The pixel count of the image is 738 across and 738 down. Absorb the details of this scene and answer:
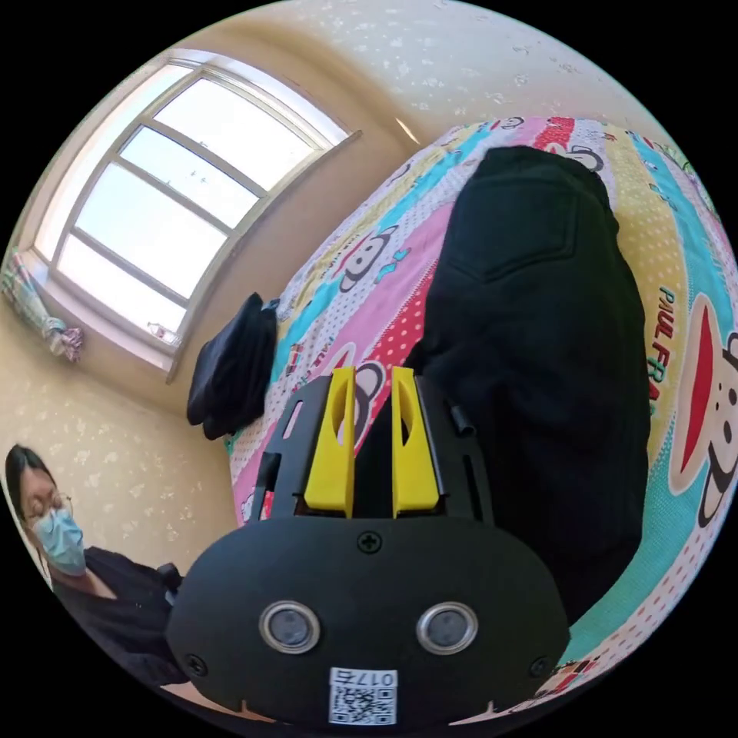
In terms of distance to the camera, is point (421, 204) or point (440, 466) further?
point (421, 204)

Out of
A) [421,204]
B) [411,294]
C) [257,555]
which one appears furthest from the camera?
[421,204]

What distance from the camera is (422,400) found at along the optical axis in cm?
9.4

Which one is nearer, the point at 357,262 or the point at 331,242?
the point at 357,262

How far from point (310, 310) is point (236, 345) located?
18.4 cm

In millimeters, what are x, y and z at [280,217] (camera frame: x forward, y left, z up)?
(804, 422, 754)

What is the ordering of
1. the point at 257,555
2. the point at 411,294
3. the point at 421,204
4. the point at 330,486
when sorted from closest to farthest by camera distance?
the point at 257,555, the point at 330,486, the point at 411,294, the point at 421,204

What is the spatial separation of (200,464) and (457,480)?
1355 millimetres

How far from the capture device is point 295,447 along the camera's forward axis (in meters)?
0.074

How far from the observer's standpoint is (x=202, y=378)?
423mm

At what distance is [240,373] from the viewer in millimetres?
410

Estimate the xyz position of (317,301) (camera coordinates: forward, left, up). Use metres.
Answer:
(0.460, 0.118, 0.169)

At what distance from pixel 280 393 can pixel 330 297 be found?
222 millimetres

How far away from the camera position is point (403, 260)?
314mm

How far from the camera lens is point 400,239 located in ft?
1.139

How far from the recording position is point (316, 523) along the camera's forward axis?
47 mm

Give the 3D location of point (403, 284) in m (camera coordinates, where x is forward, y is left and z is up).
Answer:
(0.288, -0.047, 0.131)

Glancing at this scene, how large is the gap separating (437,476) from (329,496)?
3.6 centimetres

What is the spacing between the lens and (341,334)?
0.344 m

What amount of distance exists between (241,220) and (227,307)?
0.492 m

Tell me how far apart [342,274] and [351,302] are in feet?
0.392

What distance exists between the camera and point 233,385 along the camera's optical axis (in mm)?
399

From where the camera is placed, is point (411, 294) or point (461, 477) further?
point (411, 294)
